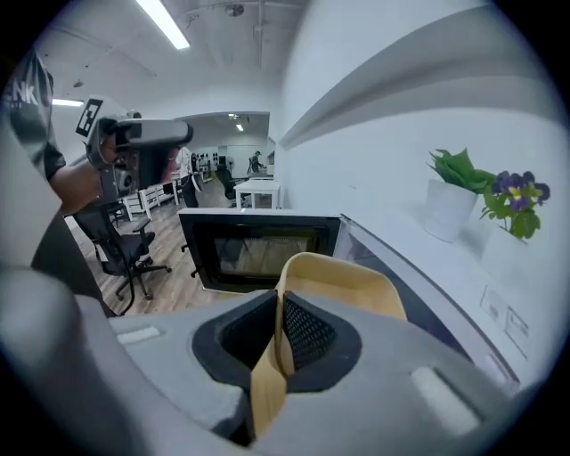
> What's the depth to the point at (233, 244) in inches?
12.1 inches
> The point at (321, 187) closer than the point at (276, 219)? True or false?
false
> At what distance from the camera does the point at (355, 186) appear in inches?
25.6 inches
> Is the point at (280, 248) at a shallower depth than the point at (322, 119)? True or false?
true
> Find the distance between the point at (271, 259) and the camera. [inches]
13.0 inches
